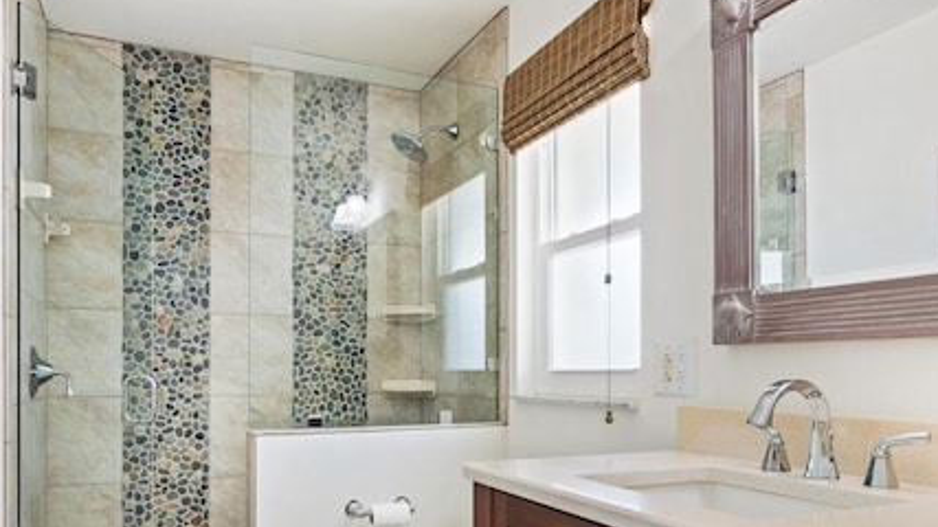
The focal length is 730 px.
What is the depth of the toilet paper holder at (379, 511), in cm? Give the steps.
Edges: (344, 514), (415, 509)
Actual size ≈ 23.4 cm
Size in pixels = sqrt((415 - 344)^2 + (514 - 509)^2) = 71 px
Distance from the camera = focal length * actual size / size in pixels = 730 * 23.4 / 71 = 240.6 cm
